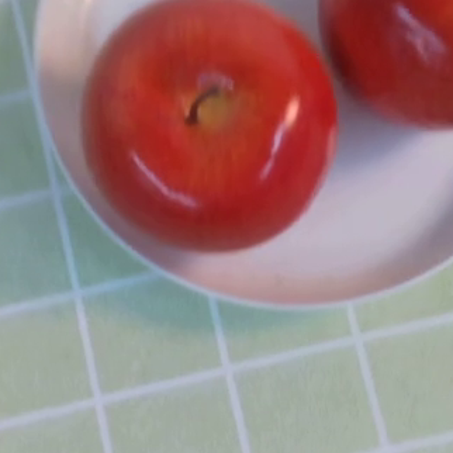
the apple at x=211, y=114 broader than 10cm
No
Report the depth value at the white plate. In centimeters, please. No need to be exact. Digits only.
31
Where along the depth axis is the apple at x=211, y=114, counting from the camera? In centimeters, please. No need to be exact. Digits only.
24
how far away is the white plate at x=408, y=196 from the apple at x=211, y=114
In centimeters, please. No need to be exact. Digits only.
10
